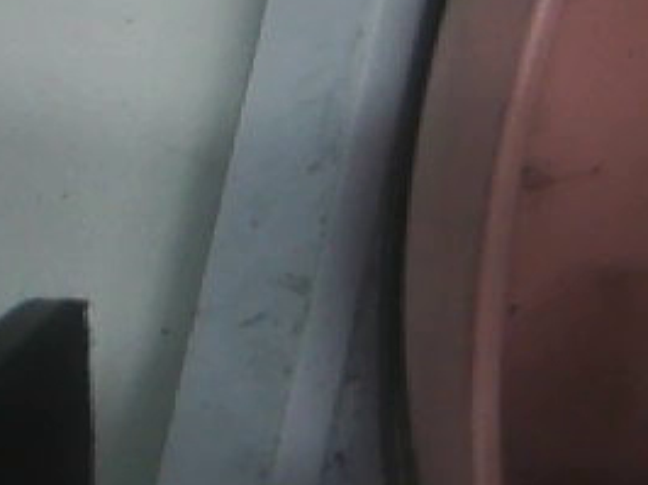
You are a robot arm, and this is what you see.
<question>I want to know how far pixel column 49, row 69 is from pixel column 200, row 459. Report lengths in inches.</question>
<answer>Just about 2.3 in.</answer>
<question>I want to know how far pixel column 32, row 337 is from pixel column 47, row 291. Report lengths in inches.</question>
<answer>Just about 3.0 in.</answer>
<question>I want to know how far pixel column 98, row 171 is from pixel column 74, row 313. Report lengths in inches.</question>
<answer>Just about 2.7 in.</answer>
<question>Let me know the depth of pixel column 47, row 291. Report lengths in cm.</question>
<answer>The depth is 18.6 cm.</answer>
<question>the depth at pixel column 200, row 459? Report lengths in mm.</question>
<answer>Roughly 163 mm.</answer>
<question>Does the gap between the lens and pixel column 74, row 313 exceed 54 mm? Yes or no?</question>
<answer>yes</answer>
